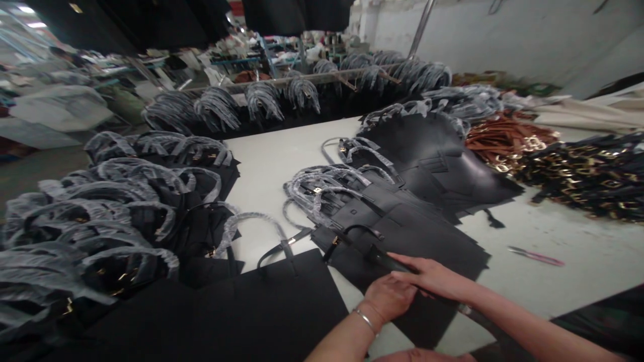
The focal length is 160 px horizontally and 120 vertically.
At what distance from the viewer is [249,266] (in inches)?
17.24

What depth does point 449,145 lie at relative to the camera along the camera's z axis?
58.4 centimetres

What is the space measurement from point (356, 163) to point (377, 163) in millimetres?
95

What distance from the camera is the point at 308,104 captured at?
122.8 centimetres

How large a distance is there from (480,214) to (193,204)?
950mm

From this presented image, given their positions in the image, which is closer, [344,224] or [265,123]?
[344,224]

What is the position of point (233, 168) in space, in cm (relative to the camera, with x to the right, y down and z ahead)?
(-42.9, -9.1, 74.9)

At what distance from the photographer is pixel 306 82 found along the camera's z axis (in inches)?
42.28

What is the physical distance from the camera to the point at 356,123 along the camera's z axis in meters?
0.952

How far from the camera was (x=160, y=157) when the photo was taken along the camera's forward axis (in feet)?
2.287

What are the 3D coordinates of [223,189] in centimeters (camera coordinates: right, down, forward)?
(-41.6, 3.6, 65.9)

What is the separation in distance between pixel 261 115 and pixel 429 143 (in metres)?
0.993

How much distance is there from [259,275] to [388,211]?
448mm

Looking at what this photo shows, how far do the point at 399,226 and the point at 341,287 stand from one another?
0.885ft

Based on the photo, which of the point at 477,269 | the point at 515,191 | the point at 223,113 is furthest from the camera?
the point at 223,113

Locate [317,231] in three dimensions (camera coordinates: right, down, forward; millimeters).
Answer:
(-19, 204, 499)

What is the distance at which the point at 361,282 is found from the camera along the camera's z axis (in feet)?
1.308

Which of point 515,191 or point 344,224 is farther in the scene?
point 515,191

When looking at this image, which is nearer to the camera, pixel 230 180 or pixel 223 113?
pixel 230 180

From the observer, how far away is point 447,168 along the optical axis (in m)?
0.559

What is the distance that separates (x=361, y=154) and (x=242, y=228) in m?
0.623

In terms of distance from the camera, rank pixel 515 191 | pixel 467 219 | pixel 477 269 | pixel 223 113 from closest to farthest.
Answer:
pixel 477 269 < pixel 467 219 < pixel 515 191 < pixel 223 113

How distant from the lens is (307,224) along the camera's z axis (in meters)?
0.530
